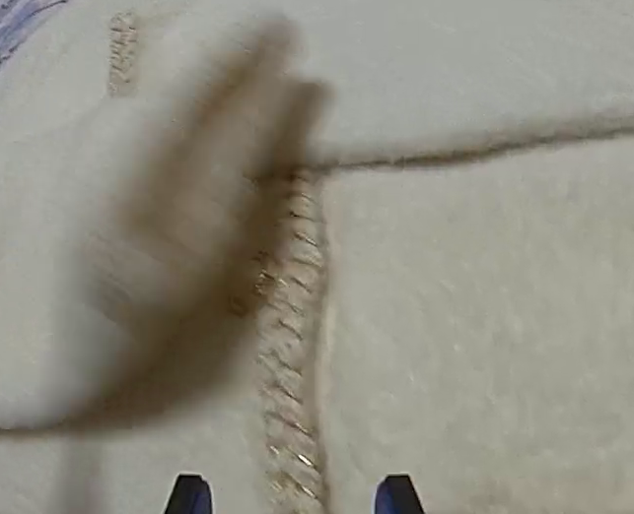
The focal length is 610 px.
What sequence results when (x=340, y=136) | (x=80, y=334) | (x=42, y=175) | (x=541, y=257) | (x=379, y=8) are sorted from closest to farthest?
(x=541, y=257)
(x=80, y=334)
(x=340, y=136)
(x=379, y=8)
(x=42, y=175)

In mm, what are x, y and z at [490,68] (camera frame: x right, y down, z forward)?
(64, -71, 209)

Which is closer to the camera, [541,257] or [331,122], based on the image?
[541,257]

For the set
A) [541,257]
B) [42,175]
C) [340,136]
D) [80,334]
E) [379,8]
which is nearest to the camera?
[541,257]

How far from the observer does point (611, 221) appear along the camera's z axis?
0.163m

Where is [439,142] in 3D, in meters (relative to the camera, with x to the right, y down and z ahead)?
(0.042, -0.040, 0.202)

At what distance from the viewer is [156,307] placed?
18.5cm

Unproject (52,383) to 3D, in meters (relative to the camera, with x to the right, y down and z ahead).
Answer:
(-0.096, 0.044, 0.202)

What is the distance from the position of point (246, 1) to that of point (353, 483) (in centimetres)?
24.5

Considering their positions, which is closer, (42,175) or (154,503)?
(154,503)

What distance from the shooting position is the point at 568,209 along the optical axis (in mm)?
170

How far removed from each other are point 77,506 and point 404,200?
15.4 centimetres

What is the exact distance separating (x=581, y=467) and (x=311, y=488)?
0.071 meters

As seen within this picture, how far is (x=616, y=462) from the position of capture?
127mm

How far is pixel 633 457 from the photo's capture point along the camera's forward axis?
126 millimetres

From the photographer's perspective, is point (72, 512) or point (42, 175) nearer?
point (72, 512)

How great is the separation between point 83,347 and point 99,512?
57 mm

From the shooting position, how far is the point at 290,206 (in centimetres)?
21.4

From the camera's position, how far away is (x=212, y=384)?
18.4 cm

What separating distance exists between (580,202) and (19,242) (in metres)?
0.246

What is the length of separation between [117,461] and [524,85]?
0.627 ft

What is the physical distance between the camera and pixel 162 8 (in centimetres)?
33.2

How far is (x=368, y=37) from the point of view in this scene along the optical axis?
0.245 meters
